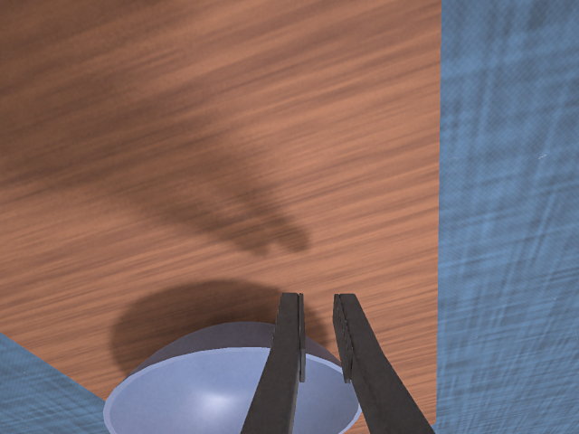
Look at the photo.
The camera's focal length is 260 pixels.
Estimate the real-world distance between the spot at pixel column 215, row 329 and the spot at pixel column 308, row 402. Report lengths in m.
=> 0.109
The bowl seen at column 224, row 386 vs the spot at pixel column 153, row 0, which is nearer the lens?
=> spot at pixel column 153, row 0
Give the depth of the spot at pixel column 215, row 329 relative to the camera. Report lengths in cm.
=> 13.1
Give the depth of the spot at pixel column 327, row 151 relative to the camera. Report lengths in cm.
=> 11.1
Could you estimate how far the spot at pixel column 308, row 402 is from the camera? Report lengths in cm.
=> 18.9
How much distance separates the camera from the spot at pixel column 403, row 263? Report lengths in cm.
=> 15.0
